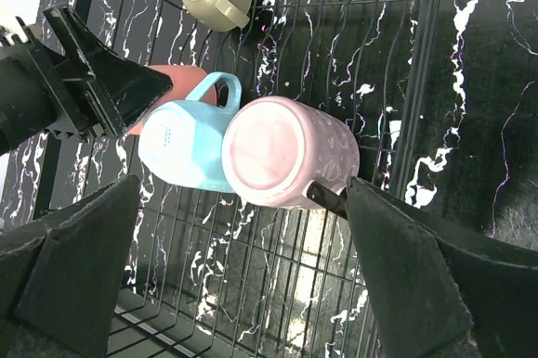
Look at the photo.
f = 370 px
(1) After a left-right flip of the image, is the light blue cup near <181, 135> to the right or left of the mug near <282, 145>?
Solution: right
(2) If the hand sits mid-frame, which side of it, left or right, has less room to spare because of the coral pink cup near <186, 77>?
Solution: left
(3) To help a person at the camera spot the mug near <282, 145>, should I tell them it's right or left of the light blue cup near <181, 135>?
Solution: right
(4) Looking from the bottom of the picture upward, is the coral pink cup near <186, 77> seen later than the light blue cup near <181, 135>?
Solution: yes
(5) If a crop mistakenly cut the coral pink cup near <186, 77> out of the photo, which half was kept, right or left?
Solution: right
